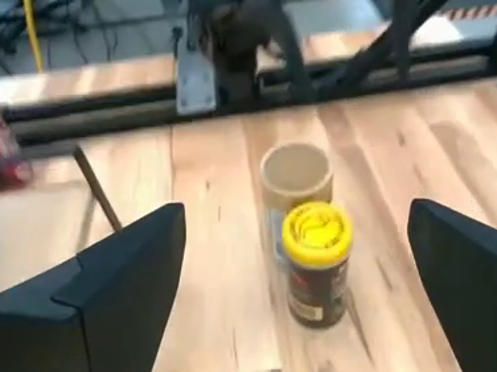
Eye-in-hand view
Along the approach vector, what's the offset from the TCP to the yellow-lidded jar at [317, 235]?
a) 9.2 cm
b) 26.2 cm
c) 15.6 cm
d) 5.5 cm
c
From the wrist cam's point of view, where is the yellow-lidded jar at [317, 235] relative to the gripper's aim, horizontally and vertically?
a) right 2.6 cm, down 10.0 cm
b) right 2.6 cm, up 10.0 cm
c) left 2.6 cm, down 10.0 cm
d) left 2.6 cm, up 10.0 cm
a
